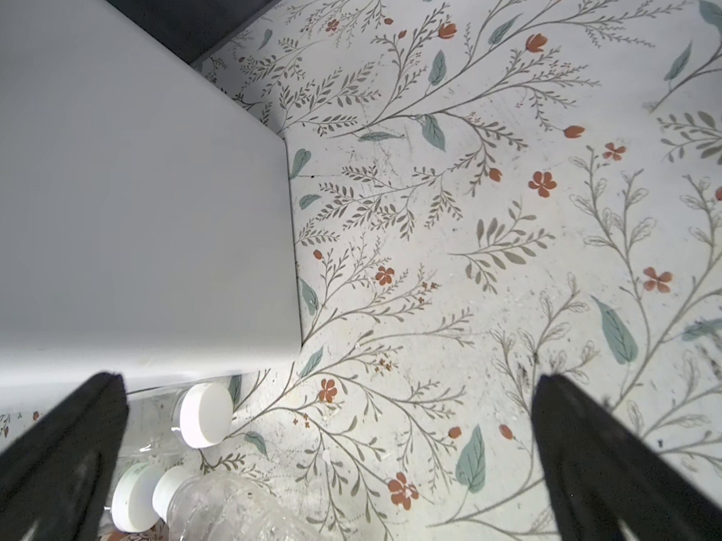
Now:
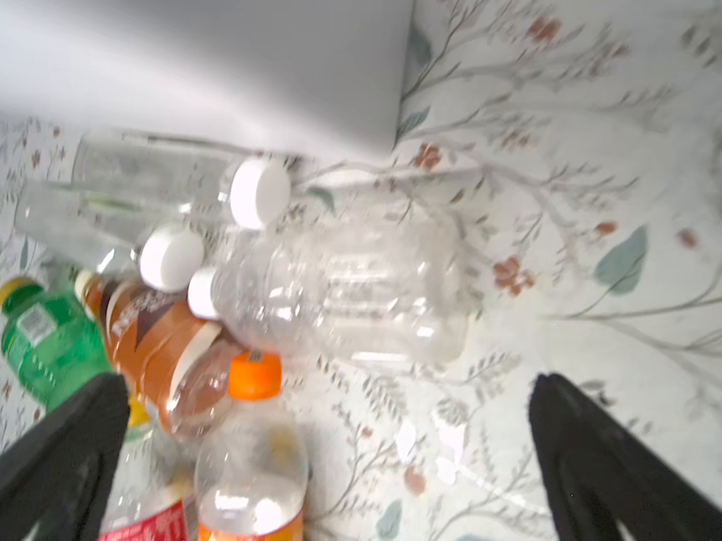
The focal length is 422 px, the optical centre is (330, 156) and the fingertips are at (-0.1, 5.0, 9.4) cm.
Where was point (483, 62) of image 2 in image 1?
[353, 307]
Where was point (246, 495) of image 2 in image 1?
out of view
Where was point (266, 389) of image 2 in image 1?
out of view
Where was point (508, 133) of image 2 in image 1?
[378, 361]
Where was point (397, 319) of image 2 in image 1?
out of view
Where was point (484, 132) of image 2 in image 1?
[362, 362]
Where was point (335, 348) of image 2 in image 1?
out of view
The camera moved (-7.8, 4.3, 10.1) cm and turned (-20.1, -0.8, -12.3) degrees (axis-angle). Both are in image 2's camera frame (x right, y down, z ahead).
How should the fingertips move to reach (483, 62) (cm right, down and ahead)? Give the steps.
In image 1: (353, 307)
Lens distortion: small
Corrected for the turn = (353, 307) rotated by (20.1, 0.8, 12.3) degrees = (342, 156)
Disparity in x = 342 − 483 = -141 px
Pixels from centre = 342 − 330 = 12 px
Depth = (focal length × move right − pixels from centre × move ahead) / disparity = (422 × (-7.8) − 12 × 10.1) / (-141) = (-3291.6 − 121.2) / (-141) = -3412.8 / (-141) = 24.2 cm
Right of the camera ≈ 8.8 cm
Down from the camera ≈ -5.0 cm
Offset = (right, down, depth) − fingertips = (8.8, -5.0, 24.2) − (-0.1, 5.0, 9.4) = (8.9, -10.0, 14.8) cm
Would closing now pinch that exact spot? no
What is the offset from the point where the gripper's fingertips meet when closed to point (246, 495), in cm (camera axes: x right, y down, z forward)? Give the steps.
In image 1: out of view, so can't triangulate
Estimated depth ≈ 20.9 cm
Right of the camera ≈ -4.1 cm
Down from the camera ≈ 15.8 cm
Offset = (right, down, depth) − fingertips = (-4.1, 15.8, 20.9) − (-0.1, 5.0, 9.4) = (-4.0, 10.8, 11.5) cm
Would closing now pinch that exact spot? no
